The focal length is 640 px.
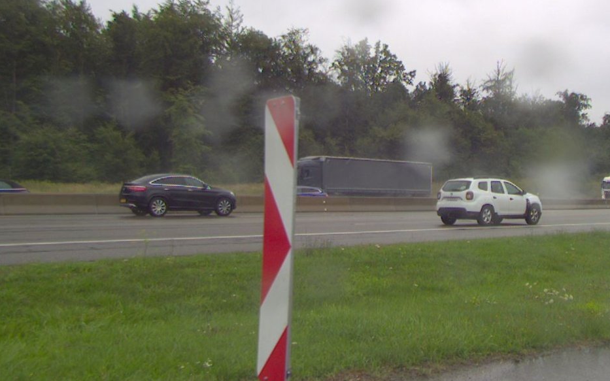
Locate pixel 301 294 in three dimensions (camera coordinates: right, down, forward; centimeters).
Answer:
(-3, 129, 836)

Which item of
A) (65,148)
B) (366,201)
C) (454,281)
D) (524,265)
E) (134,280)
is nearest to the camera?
(134,280)

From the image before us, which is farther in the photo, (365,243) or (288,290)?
(365,243)

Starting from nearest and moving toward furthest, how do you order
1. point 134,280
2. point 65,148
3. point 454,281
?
point 134,280
point 454,281
point 65,148

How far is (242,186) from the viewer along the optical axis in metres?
2.28

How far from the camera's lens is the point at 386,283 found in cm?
909

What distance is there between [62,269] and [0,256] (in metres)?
1.41

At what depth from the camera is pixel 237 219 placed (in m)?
2.30

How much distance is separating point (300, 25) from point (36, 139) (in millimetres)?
71903

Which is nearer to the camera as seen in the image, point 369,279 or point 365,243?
point 369,279

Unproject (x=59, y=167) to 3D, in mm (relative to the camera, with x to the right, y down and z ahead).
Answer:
(-25808, -2302, 71530)

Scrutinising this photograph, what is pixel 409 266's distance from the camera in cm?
1015

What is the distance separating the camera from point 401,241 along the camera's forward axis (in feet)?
39.4

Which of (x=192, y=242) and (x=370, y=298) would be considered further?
(x=192, y=242)

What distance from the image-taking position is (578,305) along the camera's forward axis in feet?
23.8

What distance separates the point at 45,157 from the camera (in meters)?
68.7

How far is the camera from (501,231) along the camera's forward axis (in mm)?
14322

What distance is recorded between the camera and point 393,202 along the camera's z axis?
38.6m

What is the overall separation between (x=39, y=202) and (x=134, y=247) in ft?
59.7

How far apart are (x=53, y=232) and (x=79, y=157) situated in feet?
224

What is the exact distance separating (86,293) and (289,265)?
9.56 ft

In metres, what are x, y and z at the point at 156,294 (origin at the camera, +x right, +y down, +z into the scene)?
(-1.74, 1.18, 7.87)

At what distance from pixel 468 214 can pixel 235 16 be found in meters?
18.9
